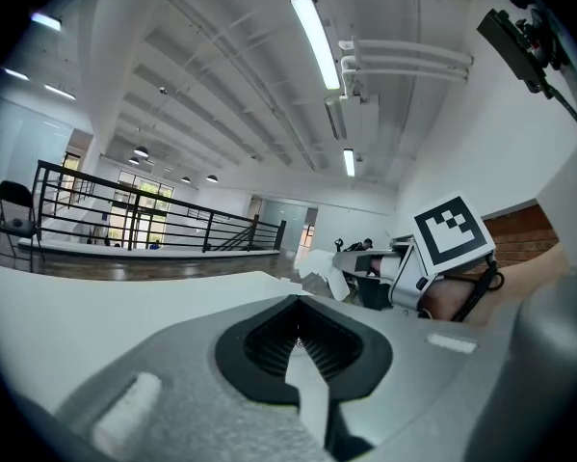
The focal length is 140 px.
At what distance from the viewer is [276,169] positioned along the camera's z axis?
5538 mm

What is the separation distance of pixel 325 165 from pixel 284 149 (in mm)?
1481

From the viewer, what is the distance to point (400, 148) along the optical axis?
228.8cm

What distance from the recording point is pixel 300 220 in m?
5.35

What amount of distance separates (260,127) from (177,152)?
15.152 ft

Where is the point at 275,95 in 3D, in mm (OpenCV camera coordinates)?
(-274, -2487, 2052)

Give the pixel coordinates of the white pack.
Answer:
(318, 271)

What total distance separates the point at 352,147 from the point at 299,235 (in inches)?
133.04

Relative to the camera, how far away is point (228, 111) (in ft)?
9.84

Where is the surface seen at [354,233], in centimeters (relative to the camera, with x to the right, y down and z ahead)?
(204.7, 10.0, 423.0)

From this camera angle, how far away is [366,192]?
4.20 m

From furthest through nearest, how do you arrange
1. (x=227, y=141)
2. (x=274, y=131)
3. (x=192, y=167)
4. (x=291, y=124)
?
(x=192, y=167)
(x=227, y=141)
(x=274, y=131)
(x=291, y=124)

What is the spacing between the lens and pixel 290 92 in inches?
80.58

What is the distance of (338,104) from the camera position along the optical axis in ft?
5.05

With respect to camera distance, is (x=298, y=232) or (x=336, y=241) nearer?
(x=336, y=241)

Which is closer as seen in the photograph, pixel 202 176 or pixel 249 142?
pixel 249 142

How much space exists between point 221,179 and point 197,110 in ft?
11.53

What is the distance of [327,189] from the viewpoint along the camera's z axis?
472.2cm
